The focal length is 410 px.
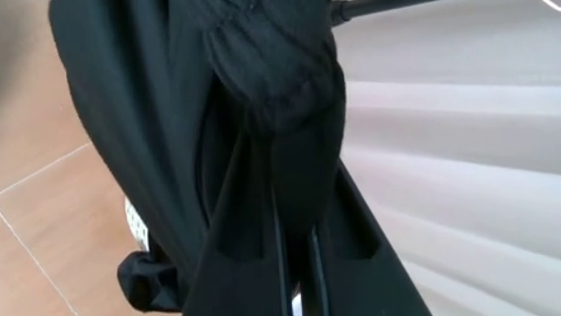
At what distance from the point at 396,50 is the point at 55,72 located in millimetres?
829

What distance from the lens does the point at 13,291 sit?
1.043m

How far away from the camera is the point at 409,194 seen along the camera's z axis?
36.58 inches

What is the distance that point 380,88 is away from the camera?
0.837 metres

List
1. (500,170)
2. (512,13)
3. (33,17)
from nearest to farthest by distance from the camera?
(512,13) → (500,170) → (33,17)

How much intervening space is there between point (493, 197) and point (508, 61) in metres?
0.260

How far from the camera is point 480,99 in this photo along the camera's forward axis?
0.677 metres

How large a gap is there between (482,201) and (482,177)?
56 mm

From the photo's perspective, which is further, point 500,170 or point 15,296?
point 15,296

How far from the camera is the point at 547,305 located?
31.17 inches

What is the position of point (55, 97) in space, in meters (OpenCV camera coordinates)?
(-0.585, -0.158, 1.008)

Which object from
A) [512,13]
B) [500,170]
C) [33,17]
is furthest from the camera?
[33,17]

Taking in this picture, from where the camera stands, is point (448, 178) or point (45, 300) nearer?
point (448, 178)

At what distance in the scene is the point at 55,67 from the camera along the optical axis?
1000mm

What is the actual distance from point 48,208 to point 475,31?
106.1 centimetres

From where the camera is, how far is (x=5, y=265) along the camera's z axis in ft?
3.349

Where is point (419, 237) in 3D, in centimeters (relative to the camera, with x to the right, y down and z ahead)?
(32.3, 18.7, 98.5)

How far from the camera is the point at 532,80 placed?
598 millimetres

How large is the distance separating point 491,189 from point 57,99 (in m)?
1.010

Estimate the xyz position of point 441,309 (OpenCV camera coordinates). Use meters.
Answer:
(0.408, 0.386, 1.081)

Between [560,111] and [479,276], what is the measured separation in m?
0.438

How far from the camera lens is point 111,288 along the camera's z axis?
119.1 centimetres
